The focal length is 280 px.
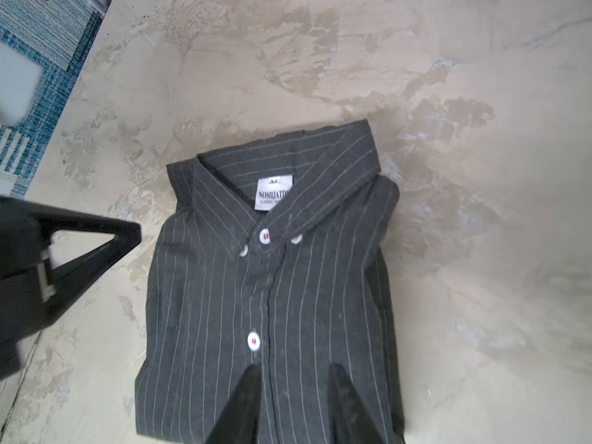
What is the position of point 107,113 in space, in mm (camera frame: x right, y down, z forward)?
(-294, -157, 436)

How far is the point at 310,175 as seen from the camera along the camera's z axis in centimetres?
20.7

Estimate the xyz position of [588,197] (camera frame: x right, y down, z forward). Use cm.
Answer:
(19.9, -1.6, 19.1)

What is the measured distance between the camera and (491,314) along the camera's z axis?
0.639 feet

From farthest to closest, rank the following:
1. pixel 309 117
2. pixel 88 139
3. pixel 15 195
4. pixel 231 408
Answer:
pixel 15 195
pixel 88 139
pixel 309 117
pixel 231 408

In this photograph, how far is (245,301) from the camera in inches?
8.56

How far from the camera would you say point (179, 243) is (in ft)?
0.922

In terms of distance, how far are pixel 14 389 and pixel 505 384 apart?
53.7cm

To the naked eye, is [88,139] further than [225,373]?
Yes

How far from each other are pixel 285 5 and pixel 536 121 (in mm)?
295

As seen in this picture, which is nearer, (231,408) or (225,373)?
(231,408)

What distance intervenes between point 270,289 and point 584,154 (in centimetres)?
24.0

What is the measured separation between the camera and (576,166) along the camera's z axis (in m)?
0.198

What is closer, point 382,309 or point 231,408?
point 231,408

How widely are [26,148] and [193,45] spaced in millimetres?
395

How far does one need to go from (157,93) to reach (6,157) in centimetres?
34.5

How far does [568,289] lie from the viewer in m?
0.183

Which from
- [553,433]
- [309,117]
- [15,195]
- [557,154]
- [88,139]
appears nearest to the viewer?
[553,433]

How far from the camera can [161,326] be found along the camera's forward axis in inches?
9.93

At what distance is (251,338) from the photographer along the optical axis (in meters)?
0.202

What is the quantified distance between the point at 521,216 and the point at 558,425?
0.124 meters

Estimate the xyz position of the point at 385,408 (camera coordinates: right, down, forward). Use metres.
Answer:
(0.052, 0.101, 0.160)

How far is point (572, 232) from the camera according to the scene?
0.190 meters
